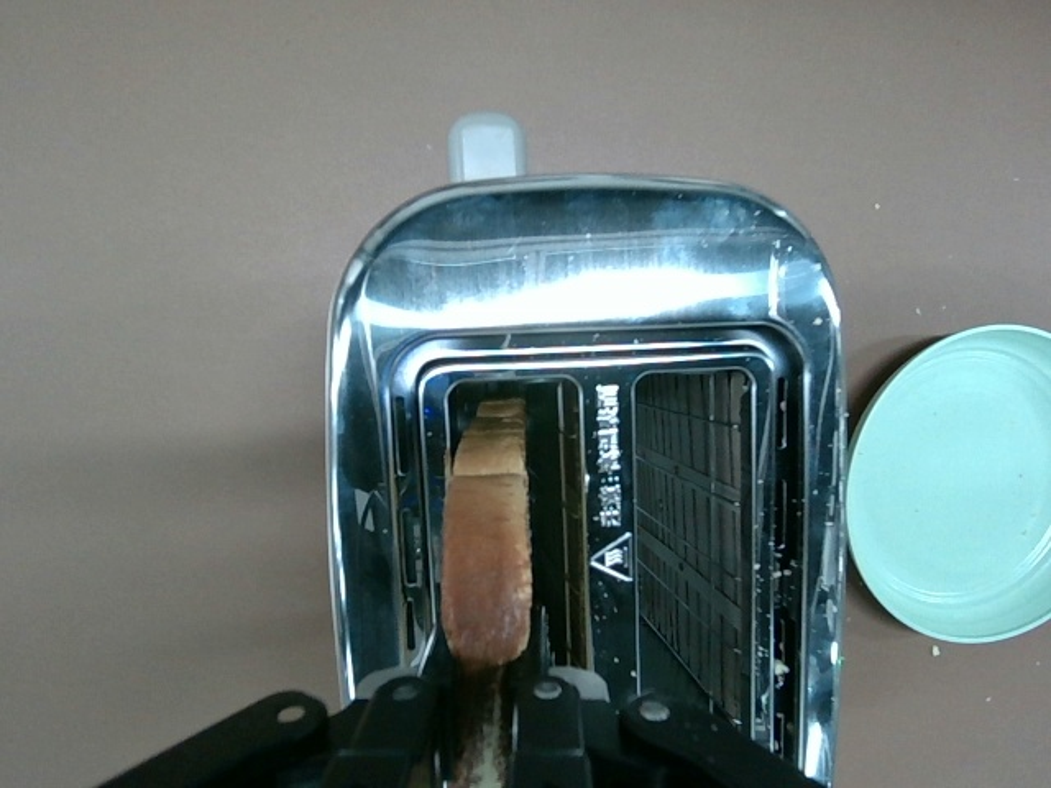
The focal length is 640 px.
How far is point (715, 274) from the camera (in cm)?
18.1
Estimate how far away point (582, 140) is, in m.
0.355
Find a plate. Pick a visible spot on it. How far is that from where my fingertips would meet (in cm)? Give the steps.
Where the fingertips would meet: pixel (490, 641), depth ≈ 16.4 cm
Plate: pixel (950, 452), depth ≈ 40.3 cm
Ahead = object depth - fingertip depth = 40.3 - 16.4 = 23.9 cm
Right of the fingertips ≈ 27.8 cm
Down from the fingertips ≈ -3.0 cm
Straight-line distance = sqrt(ahead^2 + right^2 + down^2) = sqrt(23.9^2 + 27.8^2 + (-3.0)^2) = 36.8 cm
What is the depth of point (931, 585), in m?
0.407
